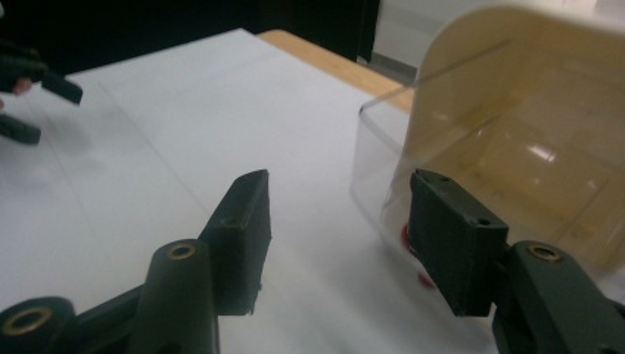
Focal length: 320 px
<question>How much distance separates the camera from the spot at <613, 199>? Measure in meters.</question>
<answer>0.257 meters</answer>
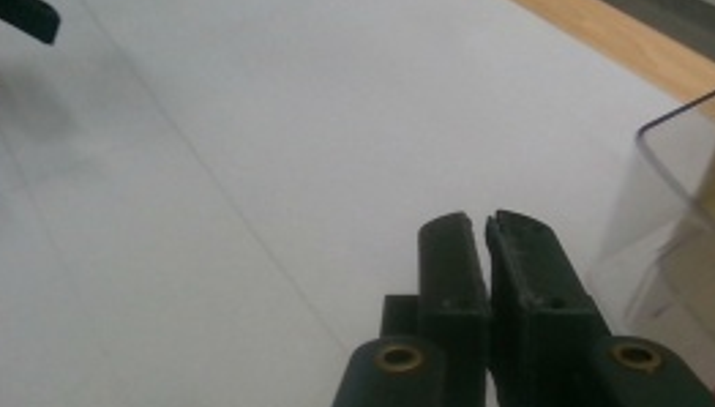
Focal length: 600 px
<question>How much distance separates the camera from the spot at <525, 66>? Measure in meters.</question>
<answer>0.438 meters</answer>
